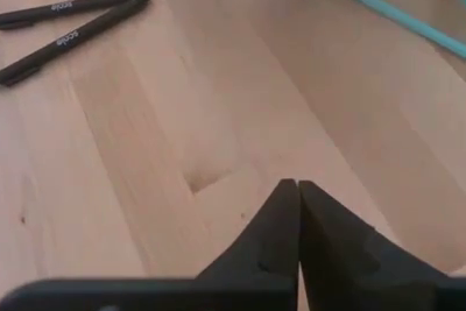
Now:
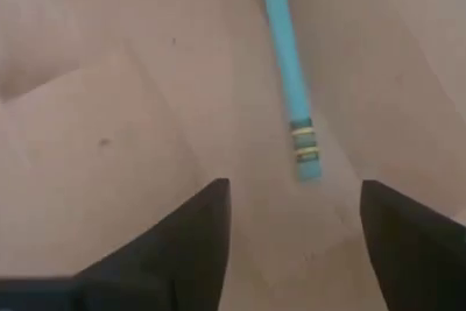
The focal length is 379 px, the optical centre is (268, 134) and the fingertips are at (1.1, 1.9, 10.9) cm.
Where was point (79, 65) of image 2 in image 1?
[231, 171]
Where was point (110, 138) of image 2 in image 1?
[244, 213]
